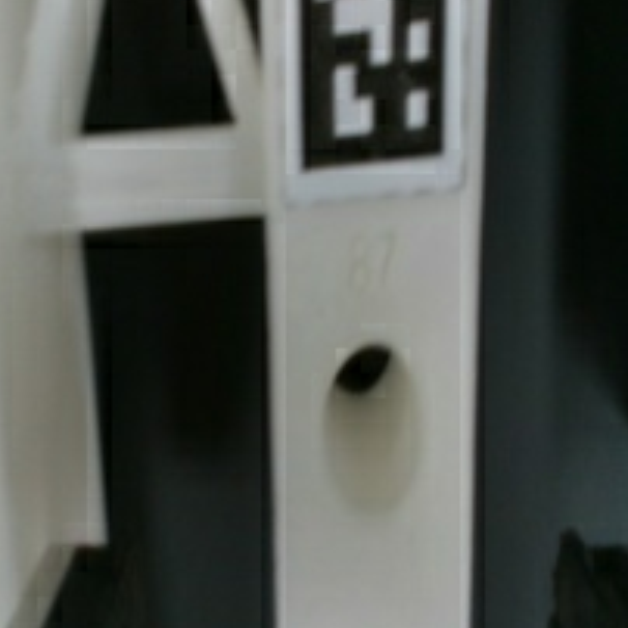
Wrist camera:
[request] From where this photo was taken, how far away is the surface at x=365, y=256? Round it.
[reply] roughly 7cm
[request] Between the surface at x=418, y=455 and the surface at x=573, y=262, which is further from where the shot was taken?
[reply] the surface at x=573, y=262
[request] how far away is the surface at x=368, y=474 from the camera in this shot
Round it.
[reply] roughly 8cm
[request] What's the depth of the surface at x=63, y=265 in this frame? Round it.
[reply] roughly 9cm
[request] What is the distance between the surface at x=368, y=474 and the surface at x=63, y=265, measured point to point? Round it.
[reply] roughly 6cm
